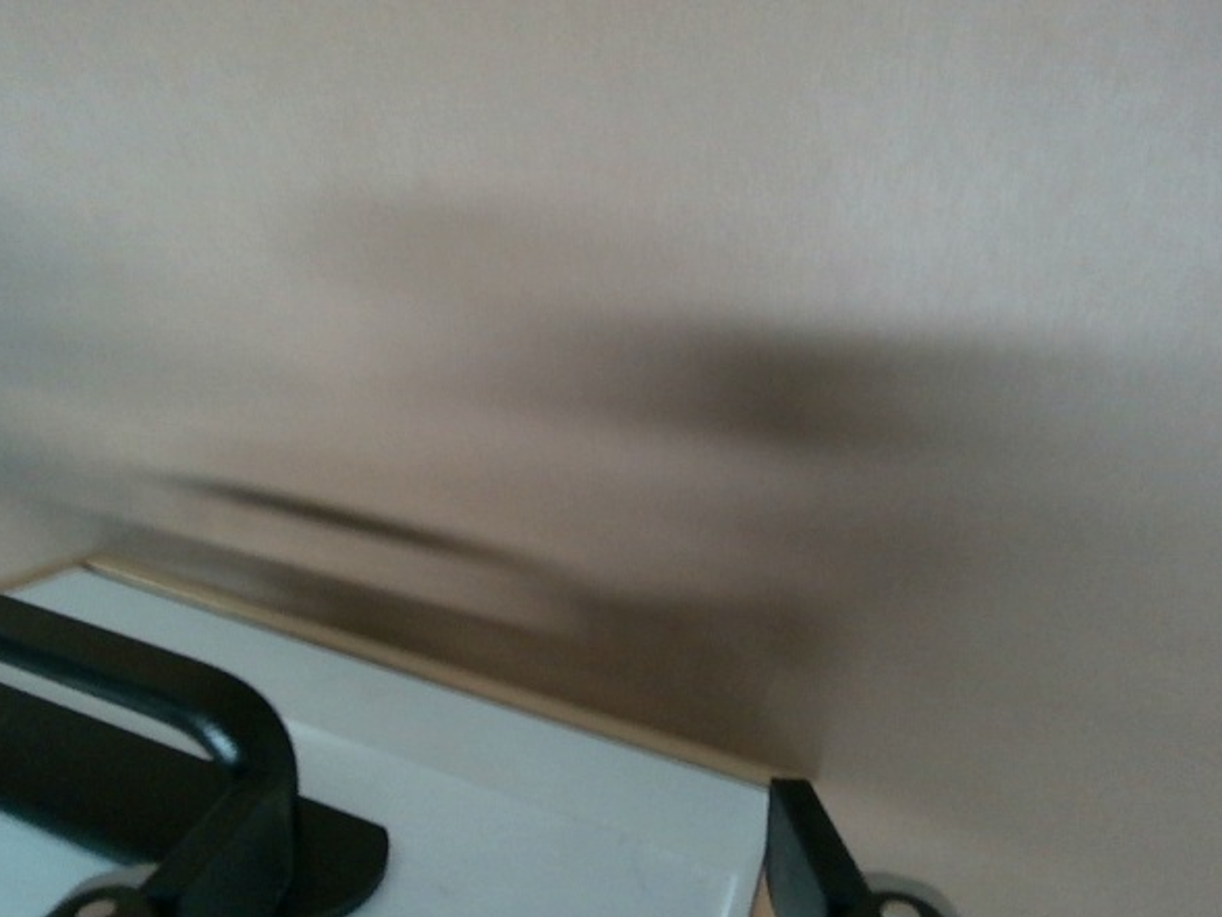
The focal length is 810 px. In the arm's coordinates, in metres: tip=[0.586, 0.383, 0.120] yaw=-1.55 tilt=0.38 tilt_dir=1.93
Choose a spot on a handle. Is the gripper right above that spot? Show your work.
Handle: pixel (110, 696)
Spot straight below the gripper: (686, 593)
Gap right in the image ≈ -0.092 m
Gap up in the image ≈ 0.016 m (as if seen from straight overhead; perspective puts the point's pixel below the landing spot)
Image right, in the arm's axes = (cos(yaw), sin(yaw)) = (cos(-1.55), sin(-1.55)) = (0.021, -1.000)
Image up, in the arm's axes = (-sin(yaw), cos(yaw)) = (1.000, 0.021)
Move = gap right · image right + gap up · image up = -0.092 · (0.021, -1.000) + 0.016 · (1.000, 0.021) = (0.014, 0.092) m
Goal = tip + move = (0.586, 0.383) + (0.014, 0.092) = (0.600, 0.475) m
Distance to move = √(0.014² + 0.092²) = 0.093 m
Lined up (within 0.02 m)? 0.093 ≥ 0.02, so no
